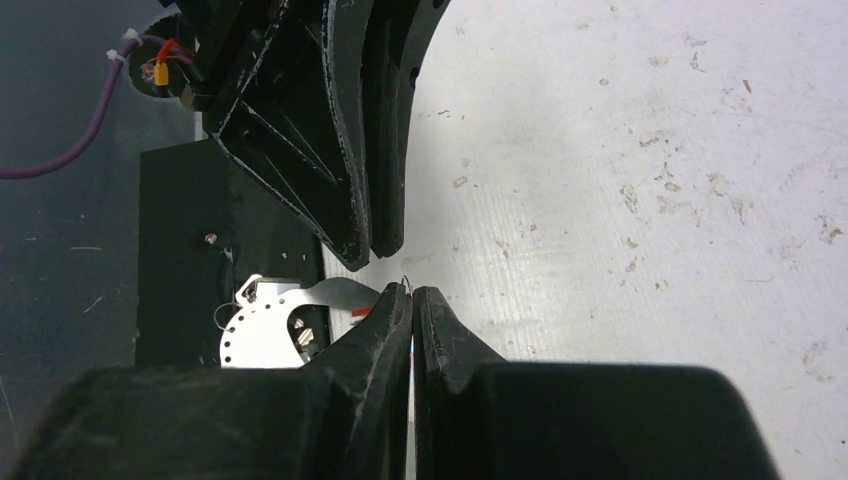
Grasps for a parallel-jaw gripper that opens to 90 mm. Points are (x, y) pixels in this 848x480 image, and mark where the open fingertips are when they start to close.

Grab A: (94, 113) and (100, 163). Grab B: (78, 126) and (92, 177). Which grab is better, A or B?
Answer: B

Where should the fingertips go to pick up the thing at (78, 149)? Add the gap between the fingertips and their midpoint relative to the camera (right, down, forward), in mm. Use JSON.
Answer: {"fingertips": [[89, 109], [122, 116]], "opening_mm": 32, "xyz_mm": [-266, -107, 363]}

